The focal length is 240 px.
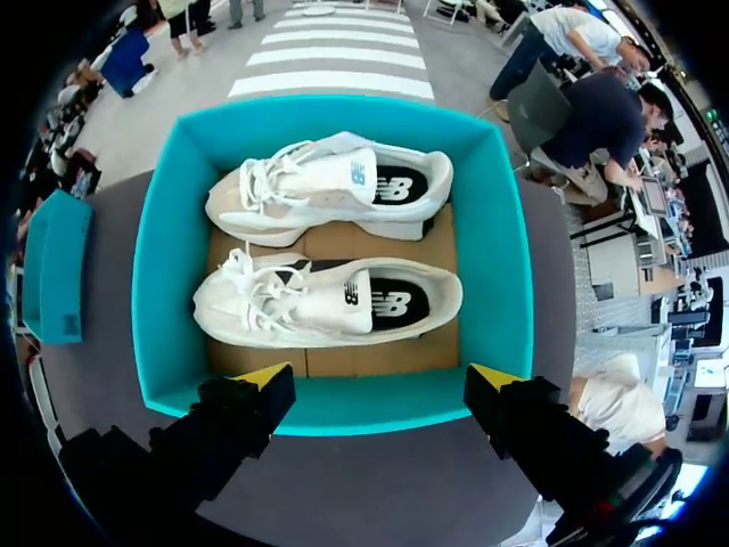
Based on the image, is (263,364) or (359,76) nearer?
(263,364)

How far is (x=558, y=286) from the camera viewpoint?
1.246 ft

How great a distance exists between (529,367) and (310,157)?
30.4 centimetres

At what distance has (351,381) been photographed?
0.271 meters

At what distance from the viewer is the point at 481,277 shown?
274 mm

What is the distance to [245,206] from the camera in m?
0.204

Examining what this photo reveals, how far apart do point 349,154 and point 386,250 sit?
13.6 cm

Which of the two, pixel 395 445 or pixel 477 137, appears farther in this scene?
pixel 395 445

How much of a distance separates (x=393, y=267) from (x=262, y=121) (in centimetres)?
21.4

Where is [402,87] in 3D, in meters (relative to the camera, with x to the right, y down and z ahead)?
(0.156, -1.360, 1.283)

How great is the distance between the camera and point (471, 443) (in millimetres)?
310

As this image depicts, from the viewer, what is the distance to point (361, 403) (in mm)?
200

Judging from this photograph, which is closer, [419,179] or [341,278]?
[341,278]

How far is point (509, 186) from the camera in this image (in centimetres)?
21.1

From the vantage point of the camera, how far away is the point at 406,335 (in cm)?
21.1

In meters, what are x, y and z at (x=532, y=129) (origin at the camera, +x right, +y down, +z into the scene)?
(0.672, -0.667, 0.745)

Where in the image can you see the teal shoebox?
[161, 286]

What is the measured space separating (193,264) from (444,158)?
1.015ft
